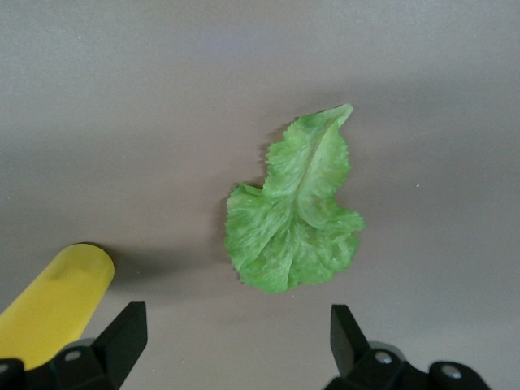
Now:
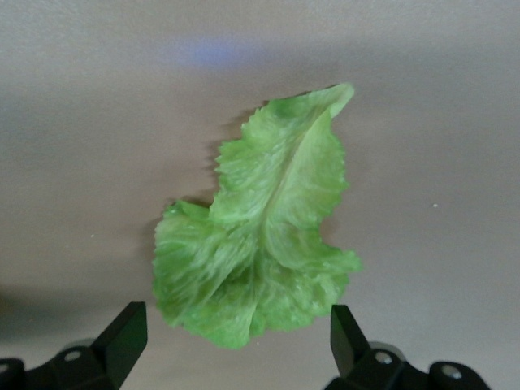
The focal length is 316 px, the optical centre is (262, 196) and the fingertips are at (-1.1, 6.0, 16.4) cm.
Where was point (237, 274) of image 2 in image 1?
[280, 234]
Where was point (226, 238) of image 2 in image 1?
[272, 209]
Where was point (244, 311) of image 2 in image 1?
[284, 262]
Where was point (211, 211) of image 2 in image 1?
[263, 188]
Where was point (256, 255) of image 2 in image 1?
[291, 222]
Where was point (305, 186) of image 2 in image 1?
[324, 170]
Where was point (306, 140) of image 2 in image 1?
[323, 141]
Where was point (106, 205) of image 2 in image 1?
[194, 188]
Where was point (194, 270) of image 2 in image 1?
[253, 228]
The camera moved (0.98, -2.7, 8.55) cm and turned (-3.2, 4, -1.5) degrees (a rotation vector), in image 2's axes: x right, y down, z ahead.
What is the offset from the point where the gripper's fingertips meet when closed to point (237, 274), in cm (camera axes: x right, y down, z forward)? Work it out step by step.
In image 1: (280, 234)
Lens distortion: small
With the camera's turn undone = (280, 234) rotated by (3.2, -4, 1.5) degrees = (257, 216)
Disparity in y = 216 - 274 = -58 px
Pixels from centre = 216 - 196 = 20 px
Depth = (focal length * move down - pixels from centre * move ahead) / disparity = (316 * (-2.7) - 20 * 8.55) / (-58) = (-853.2 - 171) / (-58) = -1024.2 / (-58) = 17.7 cm
Right of the camera = (x - centre x) * depth / focal length = (237 - 262) * 17.7 / 316 = -1.4 cm
Down from the camera = (y - centre y) * depth / focal length = (274 - 196) * 17.7 / 316 = 4.4 cm
Offset = (right, down, depth) - fingertips = (-1.4, 4.4, 17.7) - (-1.1, 6.0, 16.4) = (-0.3, -1.6, 1.3) cm
Would the fingertips close on that exact spot? maybe
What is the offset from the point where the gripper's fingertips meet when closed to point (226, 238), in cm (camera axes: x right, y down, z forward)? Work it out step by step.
In image 1: (272, 209)
Lens distortion: small
With the camera's turn undone = (272, 209) rotated by (3.2, -4, 1.5) degrees = (250, 191)
Disparity in y = 191 - 238 = -47 px
Pixels from centre = 191 - 196 = -5 px
Depth = (focal length * move down - pixels from centre * move ahead) / disparity = (316 * (-2.7) - (-5) * 8.55) / (-47) = (-853.2 - (-42.75)) / (-47) = -810.45 / (-47) = 17.2 cm
Right of the camera = (x - centre x) * depth / focal length = (226 - 262) * 17.2 / 316 = -2.0 cm
Down from the camera = (y - centre y) * depth / focal length = (238 - 196) * 17.2 / 316 = 2.3 cm
Offset = (right, down, depth) - fingertips = (-2.0, 2.3, 17.2) - (-1.1, 6.0, 16.4) = (-0.9, -3.7, 0.8) cm
Would the fingertips close on that exact spot? no
